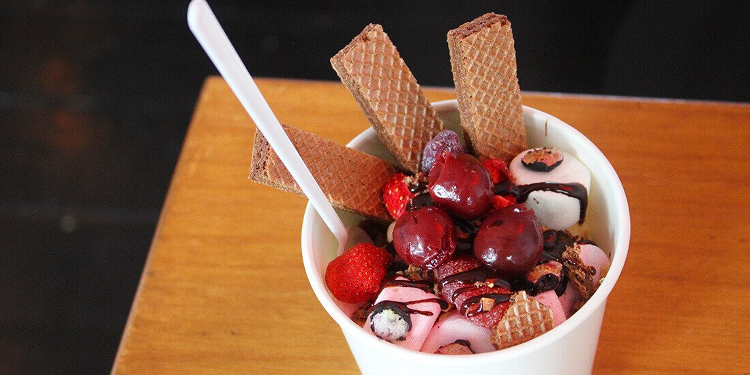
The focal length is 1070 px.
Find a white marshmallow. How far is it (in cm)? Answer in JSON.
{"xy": [553, 200], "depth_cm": 34.4}
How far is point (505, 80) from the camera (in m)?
0.352
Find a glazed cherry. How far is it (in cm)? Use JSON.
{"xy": [509, 241], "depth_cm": 31.7}
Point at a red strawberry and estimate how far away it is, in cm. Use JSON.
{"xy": [357, 273], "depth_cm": 33.4}
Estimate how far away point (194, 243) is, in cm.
43.8
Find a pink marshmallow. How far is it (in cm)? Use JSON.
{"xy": [415, 318], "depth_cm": 32.3}
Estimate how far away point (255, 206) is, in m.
0.447
